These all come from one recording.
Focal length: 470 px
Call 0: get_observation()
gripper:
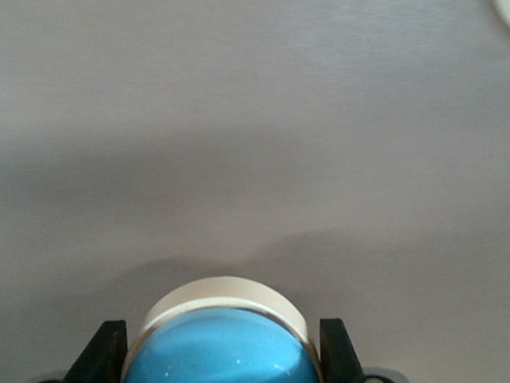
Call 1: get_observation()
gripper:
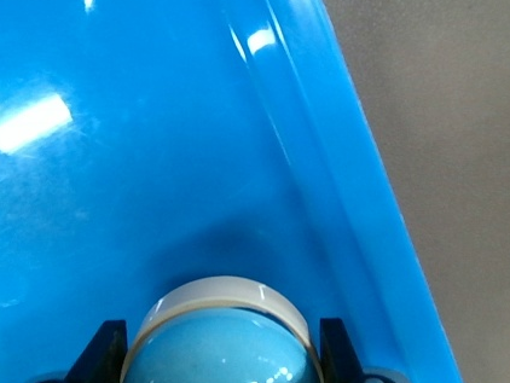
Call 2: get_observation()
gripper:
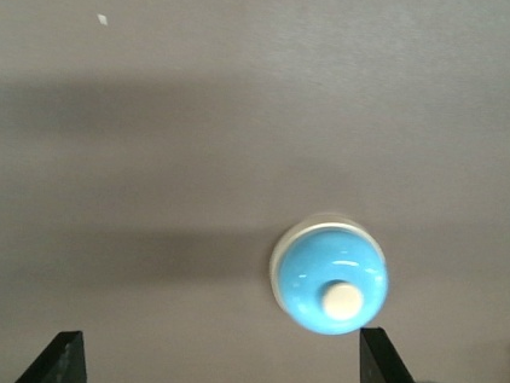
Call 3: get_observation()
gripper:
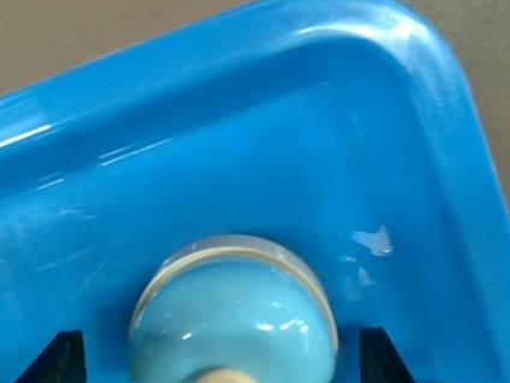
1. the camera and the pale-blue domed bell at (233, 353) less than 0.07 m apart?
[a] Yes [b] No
b
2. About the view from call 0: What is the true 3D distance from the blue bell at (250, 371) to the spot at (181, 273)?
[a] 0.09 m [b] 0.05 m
a
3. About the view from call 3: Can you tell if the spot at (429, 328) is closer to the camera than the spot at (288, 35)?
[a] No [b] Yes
a
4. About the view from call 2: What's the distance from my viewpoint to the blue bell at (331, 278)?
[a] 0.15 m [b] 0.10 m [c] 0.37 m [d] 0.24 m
d
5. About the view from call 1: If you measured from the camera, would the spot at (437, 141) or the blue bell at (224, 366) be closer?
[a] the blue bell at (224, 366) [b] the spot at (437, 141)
a
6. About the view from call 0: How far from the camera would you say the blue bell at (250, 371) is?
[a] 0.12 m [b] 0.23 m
a
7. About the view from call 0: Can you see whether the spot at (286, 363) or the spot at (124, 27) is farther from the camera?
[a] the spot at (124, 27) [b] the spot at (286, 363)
a
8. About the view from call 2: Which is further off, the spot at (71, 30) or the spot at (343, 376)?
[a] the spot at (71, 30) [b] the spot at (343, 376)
b
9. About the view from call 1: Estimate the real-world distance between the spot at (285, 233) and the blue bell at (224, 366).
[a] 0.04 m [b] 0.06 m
b
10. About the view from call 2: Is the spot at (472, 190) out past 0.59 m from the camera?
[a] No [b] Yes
a
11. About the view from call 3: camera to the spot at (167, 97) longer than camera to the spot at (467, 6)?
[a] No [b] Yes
a
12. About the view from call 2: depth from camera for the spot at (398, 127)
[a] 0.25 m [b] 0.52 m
a
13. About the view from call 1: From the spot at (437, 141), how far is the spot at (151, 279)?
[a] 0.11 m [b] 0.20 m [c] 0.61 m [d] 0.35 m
a
